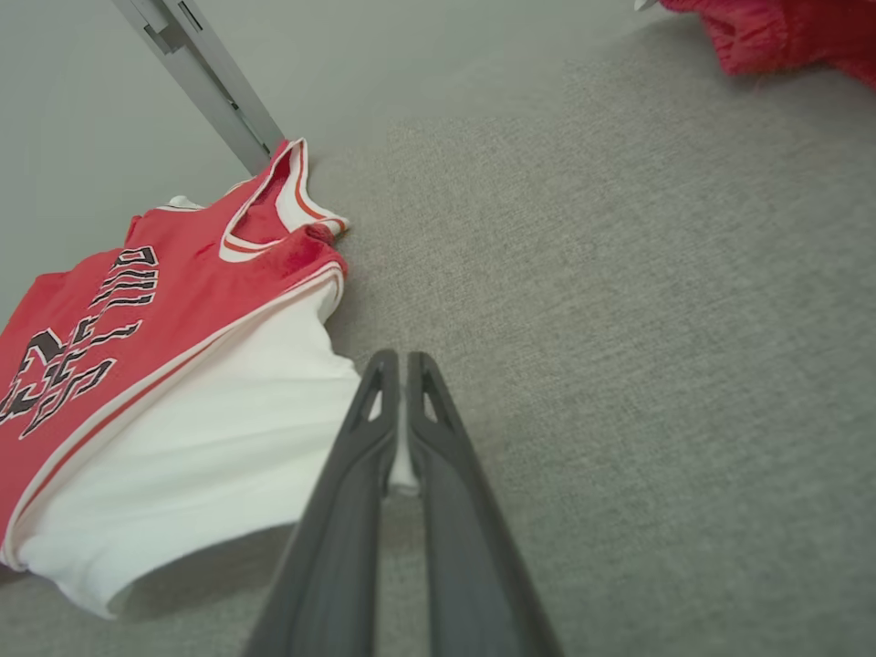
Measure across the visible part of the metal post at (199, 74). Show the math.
Real size ≈ 8.1 cm
Endpoints: (182, 89), (228, 52)
Apparent size = √((228 − 182)² + (89 − 52)²) = 59 px
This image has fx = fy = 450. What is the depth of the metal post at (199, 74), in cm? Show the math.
Depth = focal length × real size / apparent size = 450 × 8.1 / 59 = 61.8 cm
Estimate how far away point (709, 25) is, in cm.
17.7
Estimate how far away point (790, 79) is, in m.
0.16
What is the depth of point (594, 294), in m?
0.14
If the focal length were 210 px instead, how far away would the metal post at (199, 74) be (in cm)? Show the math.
Depth = focal length × real size / apparent size = 210 × 8.1 / 59 = 28.8 cm
